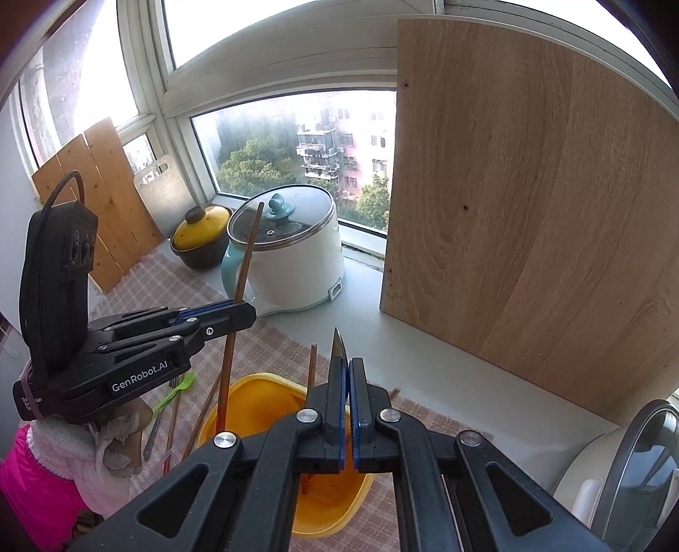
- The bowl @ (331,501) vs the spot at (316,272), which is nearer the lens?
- The bowl @ (331,501)
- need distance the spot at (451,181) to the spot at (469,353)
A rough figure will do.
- 0.25 metres
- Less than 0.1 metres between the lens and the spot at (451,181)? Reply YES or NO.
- NO
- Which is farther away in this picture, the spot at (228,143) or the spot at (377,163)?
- The spot at (228,143)
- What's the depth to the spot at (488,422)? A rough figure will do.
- 0.28 metres
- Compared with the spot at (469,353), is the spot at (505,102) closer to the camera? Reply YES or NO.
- YES
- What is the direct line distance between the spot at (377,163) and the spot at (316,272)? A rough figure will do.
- 0.21 metres
